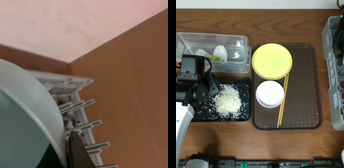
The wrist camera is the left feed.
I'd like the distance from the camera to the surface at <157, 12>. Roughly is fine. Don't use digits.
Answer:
nineteen inches
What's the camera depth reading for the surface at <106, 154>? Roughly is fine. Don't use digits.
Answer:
twenty inches
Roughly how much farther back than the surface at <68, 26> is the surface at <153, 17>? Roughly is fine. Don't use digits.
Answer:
four inches
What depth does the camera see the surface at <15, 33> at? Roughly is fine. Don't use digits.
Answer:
thirteen inches
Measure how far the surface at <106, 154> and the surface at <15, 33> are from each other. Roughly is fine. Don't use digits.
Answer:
seventeen inches
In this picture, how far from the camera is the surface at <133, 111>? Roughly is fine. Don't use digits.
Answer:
nineteen inches
